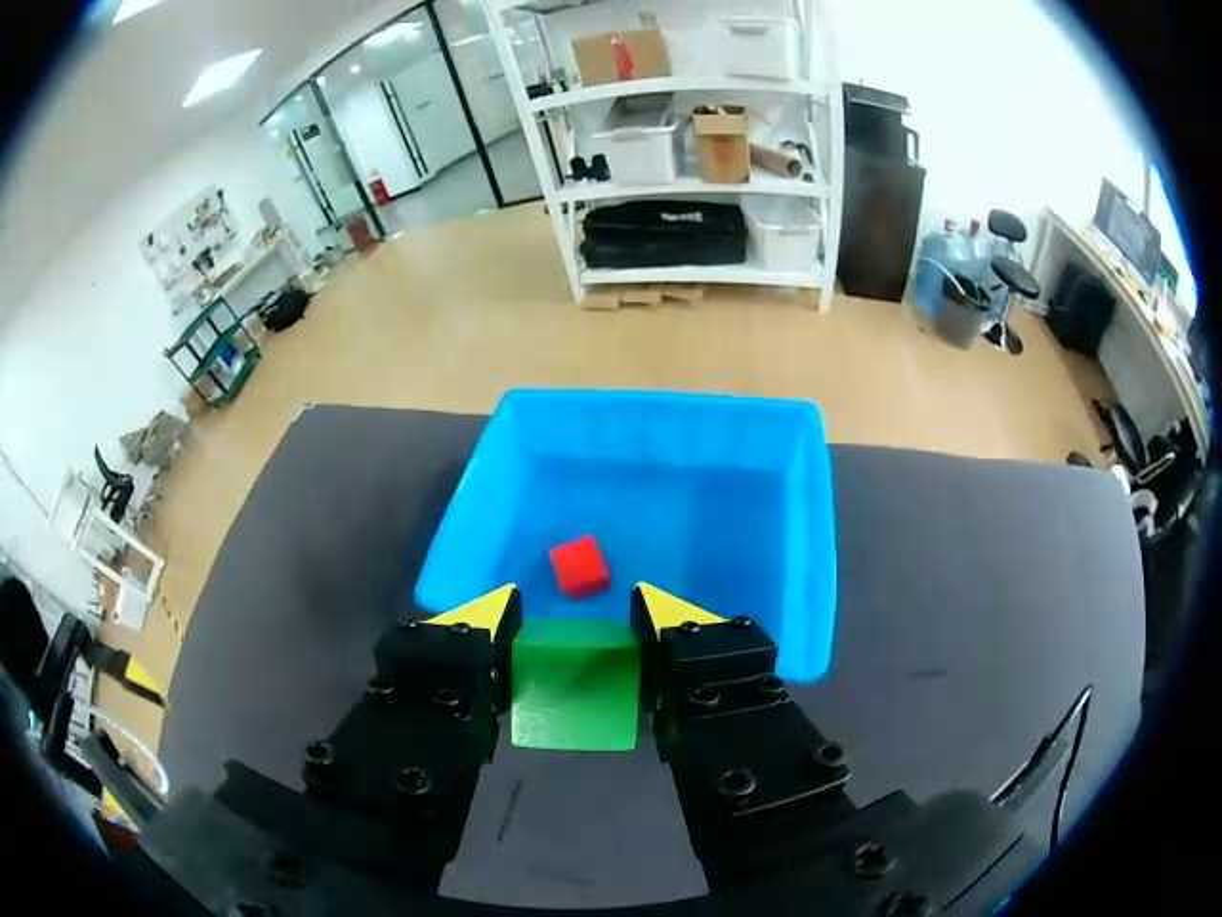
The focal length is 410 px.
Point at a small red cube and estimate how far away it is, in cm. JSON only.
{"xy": [579, 564], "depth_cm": 24.5}
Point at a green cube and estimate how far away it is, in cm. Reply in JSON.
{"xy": [575, 667], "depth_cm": 9.4}
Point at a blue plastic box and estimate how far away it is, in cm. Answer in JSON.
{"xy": [701, 491], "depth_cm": 29.1}
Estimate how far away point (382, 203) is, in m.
3.006
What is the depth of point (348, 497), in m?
0.364
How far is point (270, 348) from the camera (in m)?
2.571
